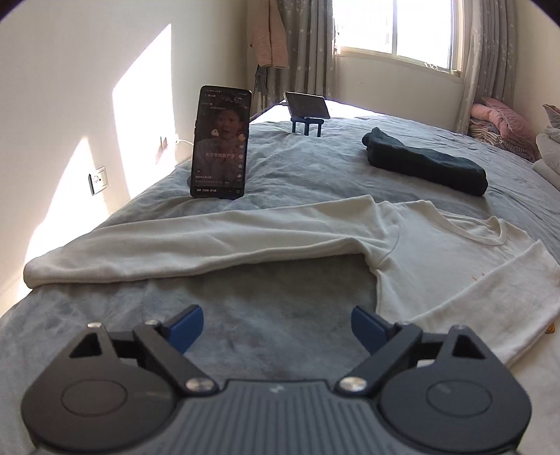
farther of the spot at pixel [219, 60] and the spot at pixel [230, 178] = The spot at pixel [219, 60]
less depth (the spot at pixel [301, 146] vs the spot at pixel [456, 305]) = The spot at pixel [456, 305]
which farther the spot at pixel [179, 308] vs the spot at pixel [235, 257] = The spot at pixel [235, 257]
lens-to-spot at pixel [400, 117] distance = 2.044 m
